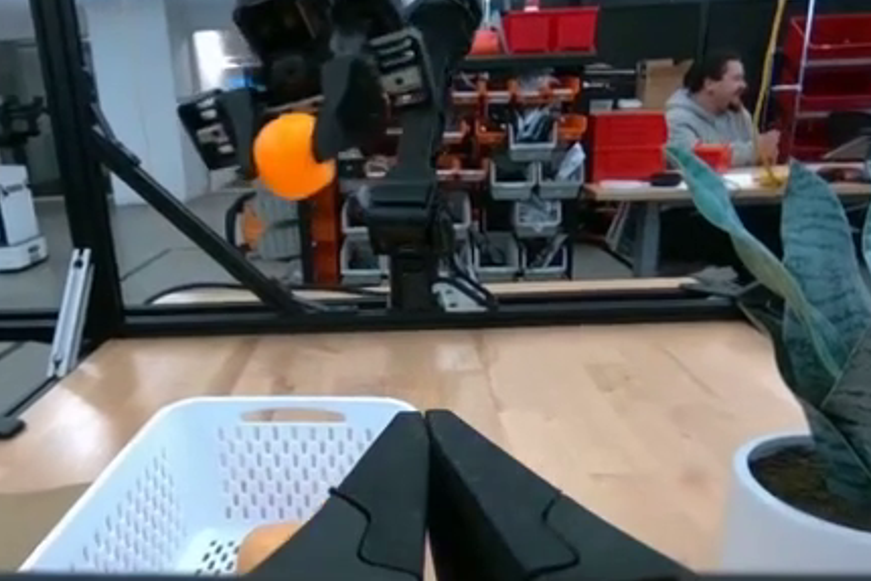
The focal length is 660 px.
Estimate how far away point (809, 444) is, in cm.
32.7
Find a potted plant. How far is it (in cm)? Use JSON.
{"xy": [851, 503], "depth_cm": 28.4}
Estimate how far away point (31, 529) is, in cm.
39.0
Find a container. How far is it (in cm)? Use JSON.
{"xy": [229, 466], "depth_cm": 37.7}
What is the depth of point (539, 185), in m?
1.997
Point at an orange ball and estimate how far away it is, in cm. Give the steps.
Position in the image: (294, 173)
Edge pixels: (274, 120), (308, 195)
Size in the image = √((308 - 274)² + (195 - 120)²) = 82 px
Physical size ≈ 5.0 cm
Distance = focal length × physical size / size in the image = 660 × 5.0 / 82 = 40.2 cm
